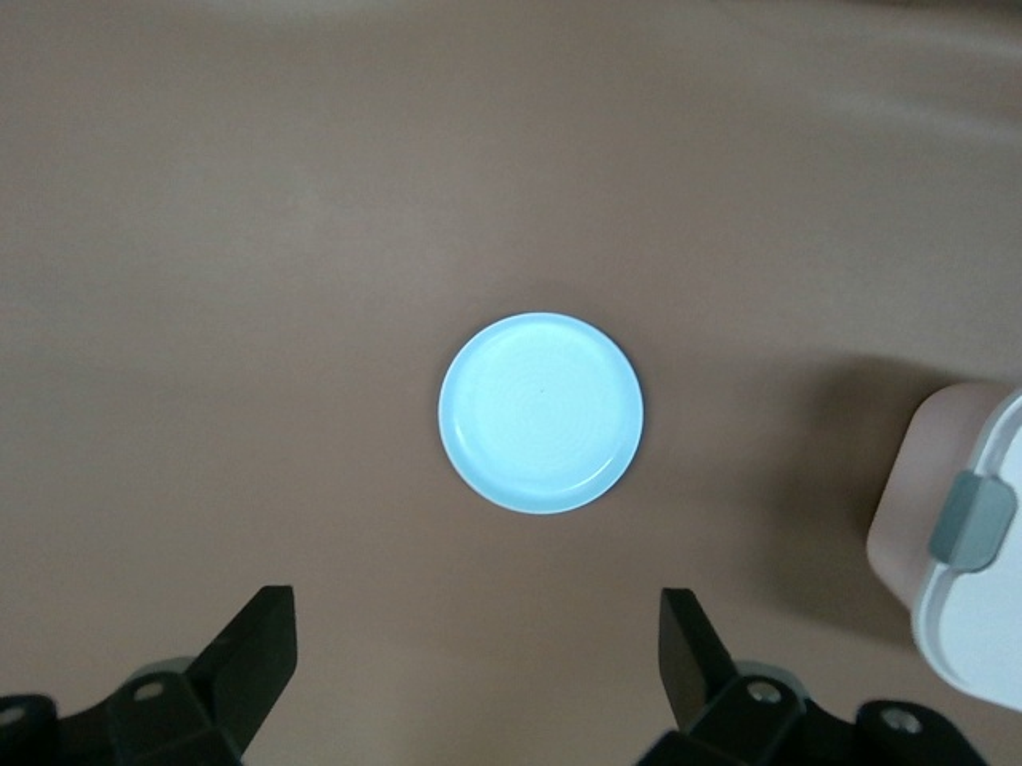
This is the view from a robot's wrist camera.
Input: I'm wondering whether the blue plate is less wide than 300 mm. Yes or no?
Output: Yes
